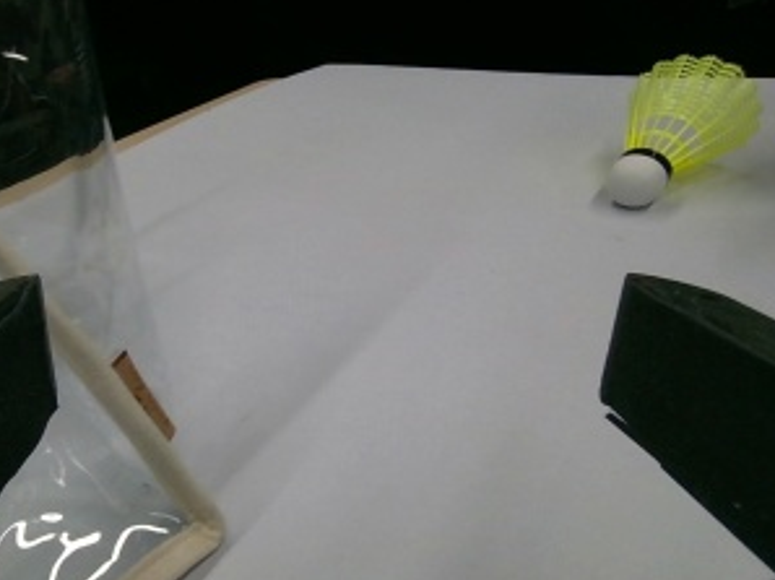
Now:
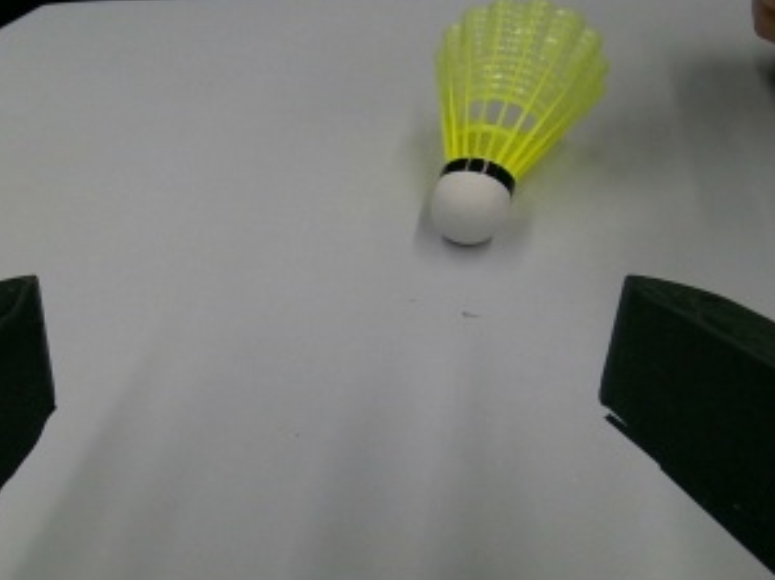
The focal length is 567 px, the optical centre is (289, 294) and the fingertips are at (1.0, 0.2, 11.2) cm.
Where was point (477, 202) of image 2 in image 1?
[642, 174]
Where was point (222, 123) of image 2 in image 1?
[458, 136]
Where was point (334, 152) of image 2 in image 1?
[541, 155]
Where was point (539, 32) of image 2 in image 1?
[708, 77]
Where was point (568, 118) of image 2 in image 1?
[723, 136]
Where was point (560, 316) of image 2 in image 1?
[690, 248]
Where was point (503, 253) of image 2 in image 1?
[656, 214]
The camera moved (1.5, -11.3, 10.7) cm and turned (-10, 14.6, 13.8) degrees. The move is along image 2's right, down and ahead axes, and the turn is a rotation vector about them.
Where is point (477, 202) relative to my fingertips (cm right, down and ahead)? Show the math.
Match in image 1: (642, 174)
Lens distortion: small
Without the rotation = (642, 174) rotated by (10, -14.6, -13.8) degrees = (435, 23)
Parallax in y = 23 − 202 = -179 px
Pixels from centre = 23 − 294 = -271 px
Depth = (focal length × move down − pixels from centre × move ahead) / parallax = (567 × (-11.3) − (-271) × 10.7) / (-179) = (-6407.1 − (-2899.7)) / (-179) = -3507.4 / (-179) = 19.6 cm
Right of the camera = (x − centre x) × depth / focal length = (477 − 289) × 19.6 / 567 = 6.5 cm
Down from the camera = (y − centre y) × depth / focal length = (202 − 294) × 19.6 / 567 = -3.2 cm
Offset = (right, down, depth) − fingertips = (6.5, -3.2, 19.6) − (1.0, 0.2, 11.2) = (5.5, -3.4, 8.4) cm
Between the fingers? no
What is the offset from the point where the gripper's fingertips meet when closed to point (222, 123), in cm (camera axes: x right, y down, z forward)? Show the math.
Match in image 1: (458, 136)
Lens distortion: small
Without the rotation = (458, 136) rotated by (10, -14.6, -13.8) degrees = (261, 10)
Parallax in y = 10 − 123 = -113 px
Pixels from centre = 10 − 294 = -284 px
Depth = (focal length × move down − pixels from centre × move ahead) / parallax = (567 × (-11.3) − (-284) × 10.7) / (-113) = (-6407.1 − (-3038.8)) / (-113) = -3368.3 / (-113) = 29.8 cm
Right of the camera = (x − centre x) × depth / focal length = (222 − 289) × 29.8 / 567 = -3.5 cm
Down from the camera = (y − centre y) × depth / focal length = (123 − 294) × 29.8 / 567 = -9.0 cm
Offset = (right, down, depth) − fingertips = (-3.5, -9.0, 29.8) − (1.0, 0.2, 11.2) = (-4.5, -9.2, 18.6) cm
Between the fingers? no
